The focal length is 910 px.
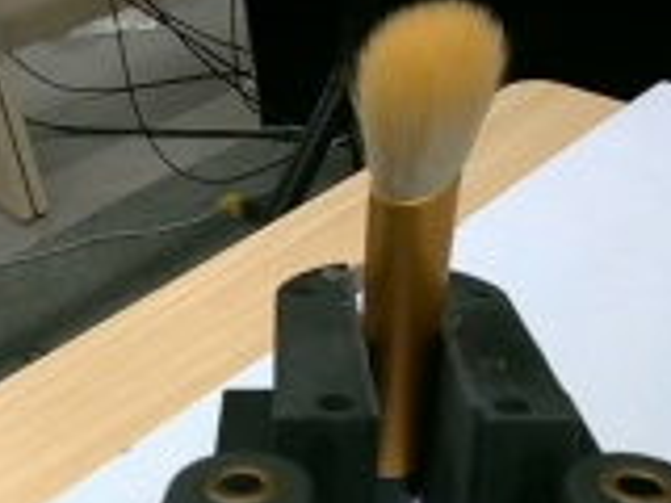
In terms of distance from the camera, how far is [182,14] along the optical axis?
207.1cm

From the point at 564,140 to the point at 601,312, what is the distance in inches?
7.18

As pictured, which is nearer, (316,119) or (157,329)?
(157,329)

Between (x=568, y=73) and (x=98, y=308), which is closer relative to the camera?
(x=568, y=73)

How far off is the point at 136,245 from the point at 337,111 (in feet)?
1.493

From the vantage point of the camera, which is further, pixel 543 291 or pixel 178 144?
pixel 178 144

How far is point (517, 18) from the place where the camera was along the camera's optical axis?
4.206 feet

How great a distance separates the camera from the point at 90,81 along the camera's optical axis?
2.224 metres

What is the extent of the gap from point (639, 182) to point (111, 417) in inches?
11.17

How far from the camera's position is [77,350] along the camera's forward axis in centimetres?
42.5

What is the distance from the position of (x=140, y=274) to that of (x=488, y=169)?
114.0cm

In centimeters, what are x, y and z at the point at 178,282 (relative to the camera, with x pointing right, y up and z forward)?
(-8.1, -1.6, 46.5)

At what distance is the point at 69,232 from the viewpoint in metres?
1.693

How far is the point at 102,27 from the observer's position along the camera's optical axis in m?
2.447

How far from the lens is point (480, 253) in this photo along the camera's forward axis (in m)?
0.428

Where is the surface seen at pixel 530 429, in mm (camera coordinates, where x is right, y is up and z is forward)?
(17, -15, 78)

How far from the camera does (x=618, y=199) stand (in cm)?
45.8

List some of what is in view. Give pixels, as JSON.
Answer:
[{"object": "makeup brush", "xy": [413, 228]}]
